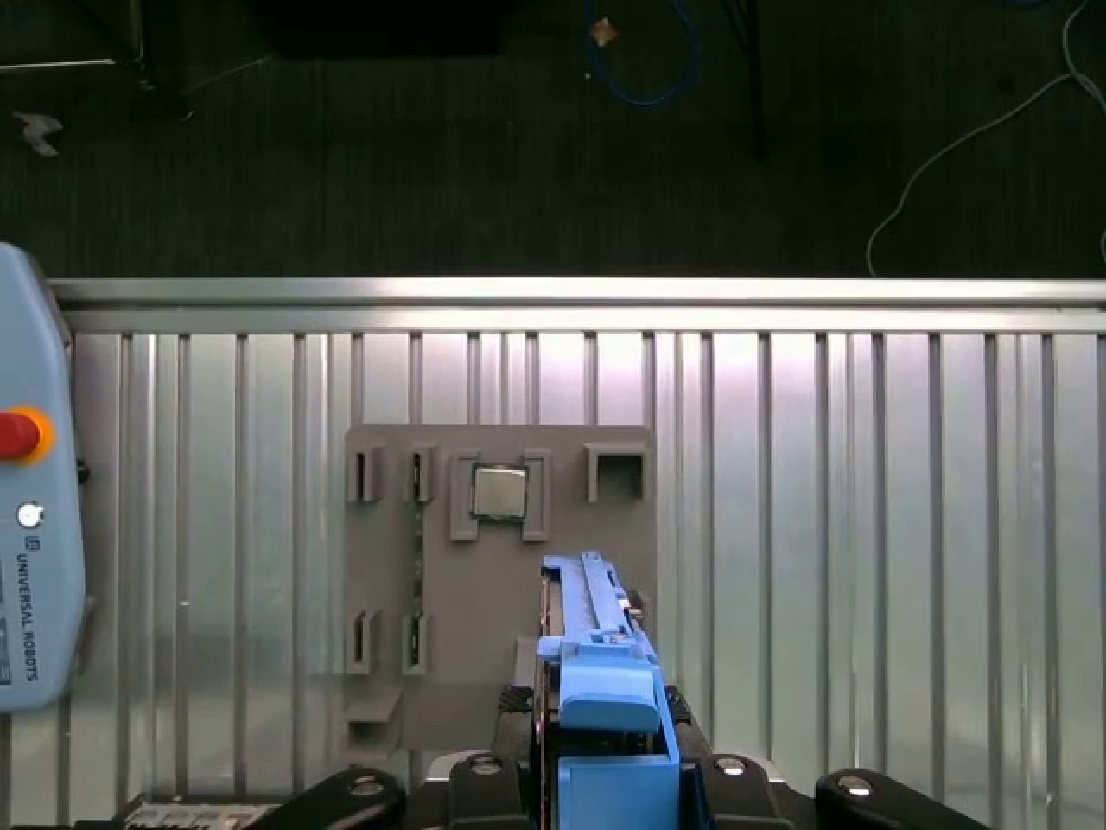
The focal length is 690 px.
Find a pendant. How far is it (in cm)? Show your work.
Position in the image: (26, 573)
Edges: (43, 280), (43, 708)
Apparent size = 708 - 280 = 428 px
Actual size ≈ 26.8 cm
Distance from the camera = focal length × actual size / apparent size = 690 × 26.8 / 428 = 43.2 cm
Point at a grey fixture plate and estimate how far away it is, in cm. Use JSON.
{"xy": [500, 573], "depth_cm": 45.3}
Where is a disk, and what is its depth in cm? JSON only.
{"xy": [597, 666], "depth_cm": 12.7}
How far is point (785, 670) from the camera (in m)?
0.46
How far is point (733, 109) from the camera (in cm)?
130.9
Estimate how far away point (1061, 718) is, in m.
0.47
